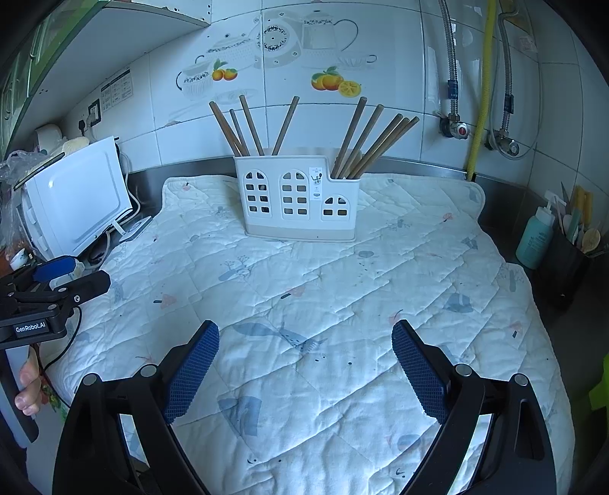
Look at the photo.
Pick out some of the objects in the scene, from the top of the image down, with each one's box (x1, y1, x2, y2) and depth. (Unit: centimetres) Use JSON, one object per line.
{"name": "brown wooden chopstick", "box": [209, 101, 242, 157], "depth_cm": 30.5}
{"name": "brown wooden chopstick", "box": [337, 104, 384, 179], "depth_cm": 21.7}
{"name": "brown wooden chopstick", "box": [346, 113, 403, 177], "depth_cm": 22.2}
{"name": "brown wooden chopstick", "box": [348, 117, 419, 179], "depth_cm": 23.9}
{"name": "white plastic utensil holder", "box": [234, 148, 359, 241], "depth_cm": 35.0}
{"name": "white quilted mat", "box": [50, 174, 574, 495], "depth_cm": 19.0}

